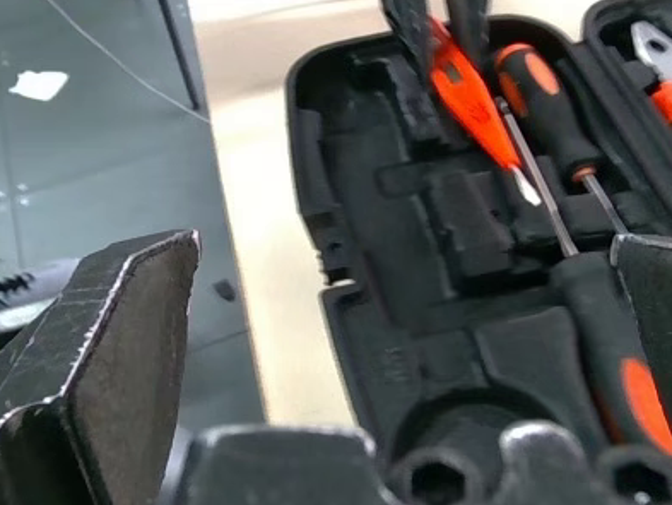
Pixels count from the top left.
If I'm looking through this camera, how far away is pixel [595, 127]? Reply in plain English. I'd say 0.292 m.
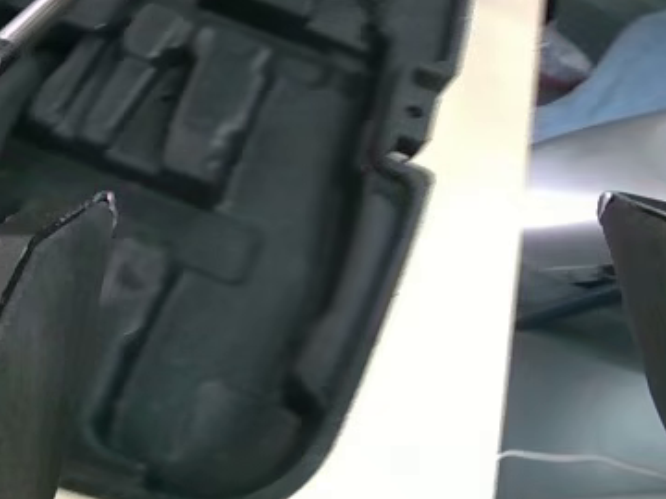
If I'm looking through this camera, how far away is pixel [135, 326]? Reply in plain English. I'd say 0.177 m.
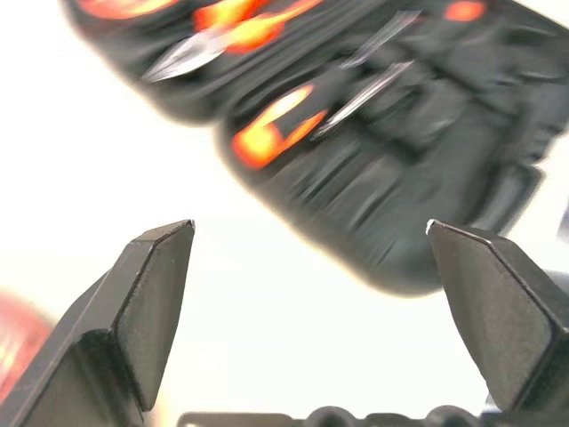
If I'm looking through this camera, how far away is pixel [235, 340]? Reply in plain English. I'd say 0.158 m.
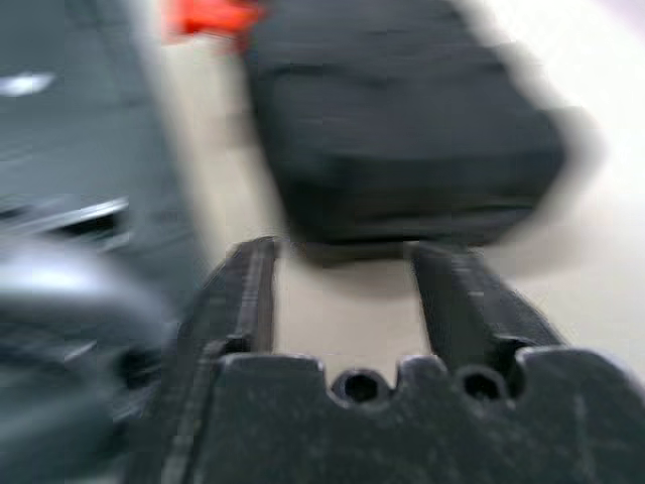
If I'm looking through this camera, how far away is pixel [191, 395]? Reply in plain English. I'd say 0.069 m.
